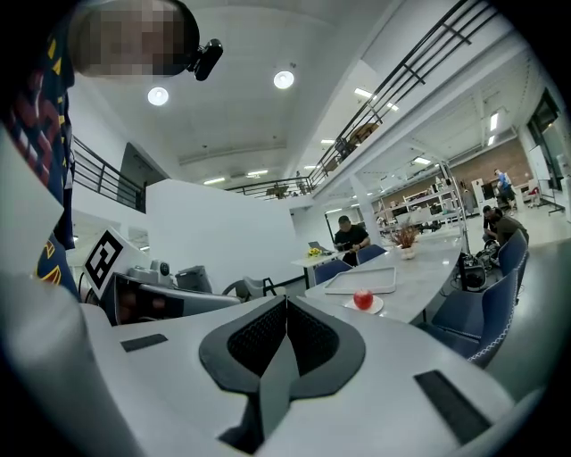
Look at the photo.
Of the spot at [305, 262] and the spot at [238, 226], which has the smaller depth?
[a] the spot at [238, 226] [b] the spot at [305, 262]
b
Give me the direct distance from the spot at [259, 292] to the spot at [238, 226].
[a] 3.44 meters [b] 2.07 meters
b
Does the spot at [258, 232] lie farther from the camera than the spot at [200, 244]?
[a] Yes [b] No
a
